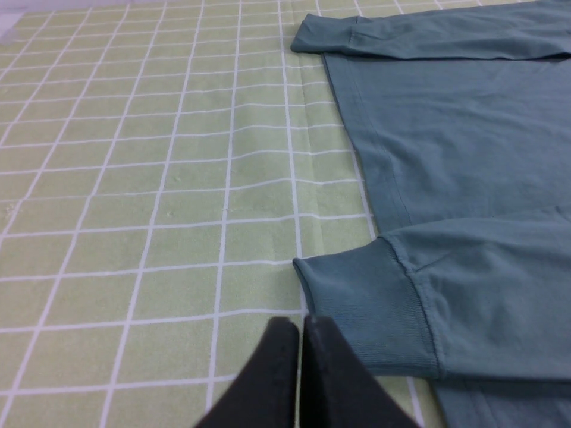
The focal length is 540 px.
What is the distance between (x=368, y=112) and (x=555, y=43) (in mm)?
213

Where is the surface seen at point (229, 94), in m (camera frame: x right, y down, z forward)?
(-0.052, -0.112, 0.504)

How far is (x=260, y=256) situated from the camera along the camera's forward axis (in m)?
0.328

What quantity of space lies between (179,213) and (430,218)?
16.7 centimetres

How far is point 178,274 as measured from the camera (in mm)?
321

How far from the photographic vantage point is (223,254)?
1.089ft

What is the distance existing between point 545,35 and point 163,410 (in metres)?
0.509

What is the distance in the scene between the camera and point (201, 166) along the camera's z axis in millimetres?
412

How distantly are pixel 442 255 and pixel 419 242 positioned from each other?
0.052 ft

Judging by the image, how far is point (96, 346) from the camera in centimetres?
28.3

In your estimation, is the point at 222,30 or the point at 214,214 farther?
the point at 222,30

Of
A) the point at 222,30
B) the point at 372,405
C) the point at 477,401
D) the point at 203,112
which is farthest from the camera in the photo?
the point at 222,30

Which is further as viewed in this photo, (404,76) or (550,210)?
(404,76)

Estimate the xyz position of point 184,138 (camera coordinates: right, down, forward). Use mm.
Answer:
(-84, -62, 445)

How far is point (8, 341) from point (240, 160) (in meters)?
0.201

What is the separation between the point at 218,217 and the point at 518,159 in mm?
220

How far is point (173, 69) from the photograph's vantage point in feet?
1.822

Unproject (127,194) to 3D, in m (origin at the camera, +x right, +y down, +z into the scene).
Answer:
(-0.114, -0.014, 0.388)

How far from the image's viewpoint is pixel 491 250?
0.318m

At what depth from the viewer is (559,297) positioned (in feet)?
0.947

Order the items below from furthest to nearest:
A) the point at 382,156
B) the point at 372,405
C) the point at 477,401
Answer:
1. the point at 382,156
2. the point at 477,401
3. the point at 372,405

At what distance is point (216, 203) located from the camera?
37.3 centimetres
